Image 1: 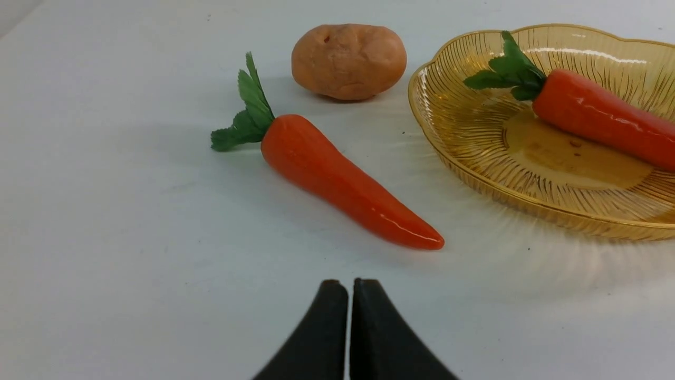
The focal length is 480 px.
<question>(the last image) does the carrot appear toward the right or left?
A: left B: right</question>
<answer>B</answer>
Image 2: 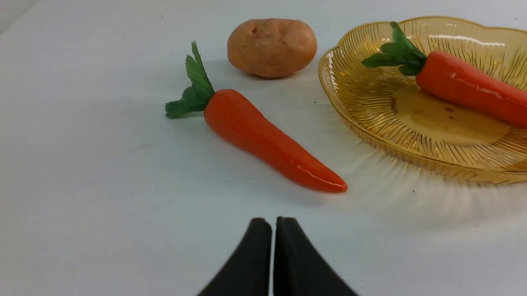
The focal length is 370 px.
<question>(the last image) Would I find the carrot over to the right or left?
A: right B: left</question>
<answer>A</answer>
